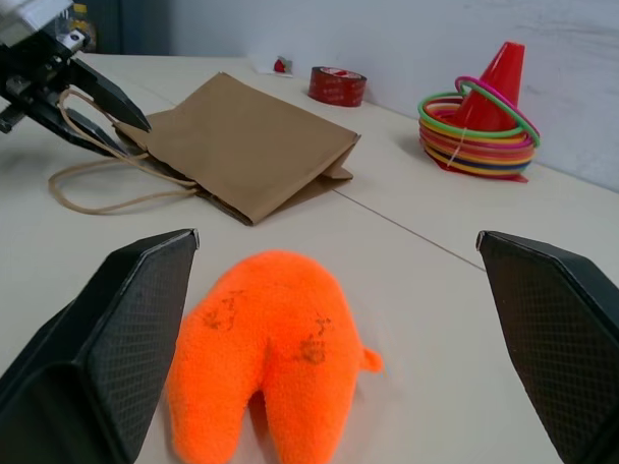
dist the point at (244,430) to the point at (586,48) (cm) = 66.5
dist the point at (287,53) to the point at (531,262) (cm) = 86.8
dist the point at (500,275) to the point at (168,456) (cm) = 14.1
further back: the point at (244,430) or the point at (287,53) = point at (287,53)
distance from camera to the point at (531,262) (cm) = 7.9
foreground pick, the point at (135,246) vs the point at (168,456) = point at (135,246)
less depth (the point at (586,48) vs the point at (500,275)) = point at (500,275)
